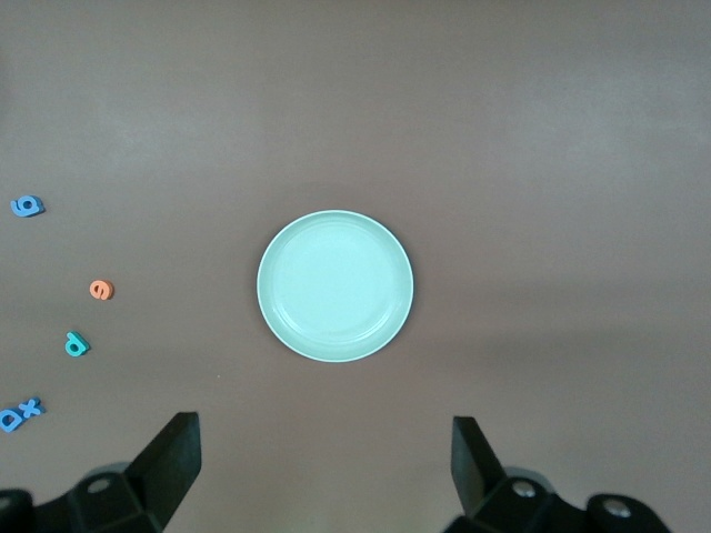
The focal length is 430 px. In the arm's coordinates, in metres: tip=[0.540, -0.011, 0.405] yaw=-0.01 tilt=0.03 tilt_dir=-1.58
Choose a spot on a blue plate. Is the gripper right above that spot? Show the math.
Blue plate: at (334, 278)
Going straight down, the gripper lands at: (346, 268)
Error right in the picture ≈ -0.016 m
Error up in the picture ≈ -0.012 m
Picture right, in the arm's axes = (cos(yaw), sin(yaw)) = (cos(-0.01), sin(-0.01)) = (1.000, -0.010)
Picture up, in the arm's axes = (-sin(yaw), cos(yaw)) = (0.010, 1.000)
Move = error right · picture right + error up · picture up = -0.016 · (1.000, -0.010) + (-0.012) · (0.010, 1.000) = (-0.016, -0.012) m
New position = tip + move = (0.540, -0.011) + (-0.016, -0.012) = (0.524, -0.023) m
Distance to move = √((-0.016)² + (-0.012)²) = 0.02000 m
Lined up (within 0.02 m)? 0.02000 ≥ 0.02, so no
